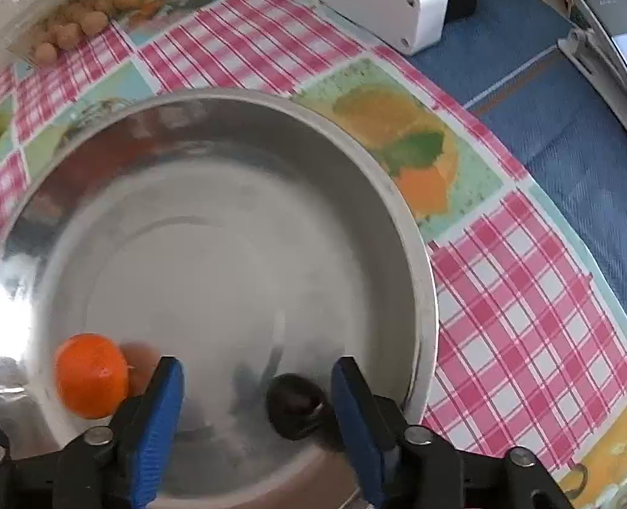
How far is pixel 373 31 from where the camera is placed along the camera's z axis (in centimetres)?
21.6

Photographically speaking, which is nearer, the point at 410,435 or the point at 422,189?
the point at 410,435

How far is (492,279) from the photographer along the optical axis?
0.159 meters

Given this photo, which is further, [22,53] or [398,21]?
[22,53]

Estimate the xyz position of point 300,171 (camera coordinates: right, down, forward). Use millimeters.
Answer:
(-5, -40, 172)

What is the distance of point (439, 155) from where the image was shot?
18.3 centimetres

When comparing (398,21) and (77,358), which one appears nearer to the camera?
(77,358)

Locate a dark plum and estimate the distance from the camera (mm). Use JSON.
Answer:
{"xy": [296, 406], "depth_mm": 133}

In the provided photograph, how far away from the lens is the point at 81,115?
0.222m

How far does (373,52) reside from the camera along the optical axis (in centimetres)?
21.2

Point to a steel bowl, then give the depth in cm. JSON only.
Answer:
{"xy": [413, 231], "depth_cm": 13.6}

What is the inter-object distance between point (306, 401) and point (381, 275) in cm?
5.8

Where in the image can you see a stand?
(619,87)

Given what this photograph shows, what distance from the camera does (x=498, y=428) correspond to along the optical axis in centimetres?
13.7

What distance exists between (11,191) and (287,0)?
0.264m

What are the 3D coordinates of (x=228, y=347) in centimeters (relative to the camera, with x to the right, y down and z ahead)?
(-3.9, 4.3, 16.3)

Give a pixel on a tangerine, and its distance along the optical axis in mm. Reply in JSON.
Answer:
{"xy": [91, 375], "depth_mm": 133}

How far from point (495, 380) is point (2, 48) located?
41.6 cm

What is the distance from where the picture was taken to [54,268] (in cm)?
18.1

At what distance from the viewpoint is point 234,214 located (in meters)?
0.182

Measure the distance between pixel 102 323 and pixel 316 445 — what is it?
5.02 inches
